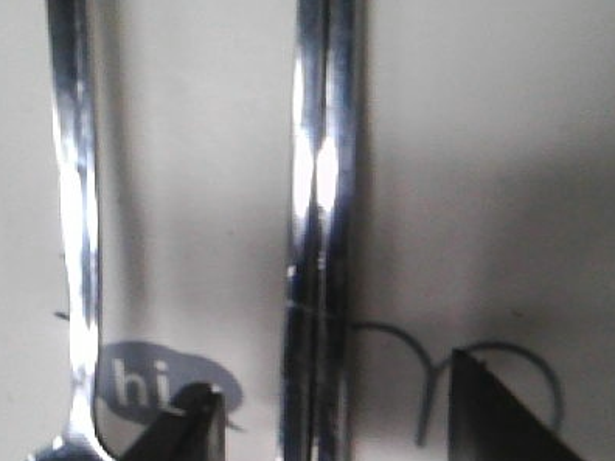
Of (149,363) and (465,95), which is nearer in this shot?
(465,95)

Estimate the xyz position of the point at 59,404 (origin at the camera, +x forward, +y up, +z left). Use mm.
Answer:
(155, -35, 49)

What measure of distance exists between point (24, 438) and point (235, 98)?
86 millimetres

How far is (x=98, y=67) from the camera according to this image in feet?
0.431

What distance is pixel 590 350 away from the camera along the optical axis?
128mm

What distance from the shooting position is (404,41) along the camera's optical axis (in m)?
0.119

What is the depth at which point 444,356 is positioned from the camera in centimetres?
13.4

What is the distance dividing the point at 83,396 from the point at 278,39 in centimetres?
7.8

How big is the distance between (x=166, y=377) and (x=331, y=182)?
0.169 ft

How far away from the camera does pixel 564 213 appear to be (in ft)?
0.399

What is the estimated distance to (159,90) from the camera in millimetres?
130

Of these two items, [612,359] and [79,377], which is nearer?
[612,359]

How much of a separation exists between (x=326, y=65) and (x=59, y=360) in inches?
3.11

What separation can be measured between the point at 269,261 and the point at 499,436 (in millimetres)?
56

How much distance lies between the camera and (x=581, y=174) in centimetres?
11.9

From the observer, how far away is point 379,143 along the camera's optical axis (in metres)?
0.125

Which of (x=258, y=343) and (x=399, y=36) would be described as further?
(x=258, y=343)

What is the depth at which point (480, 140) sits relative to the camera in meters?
0.121

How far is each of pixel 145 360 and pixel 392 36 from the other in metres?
0.076

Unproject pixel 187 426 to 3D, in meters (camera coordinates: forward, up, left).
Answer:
(0.097, -0.025, 0.015)

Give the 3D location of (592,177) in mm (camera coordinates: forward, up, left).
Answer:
(119, 8, -45)
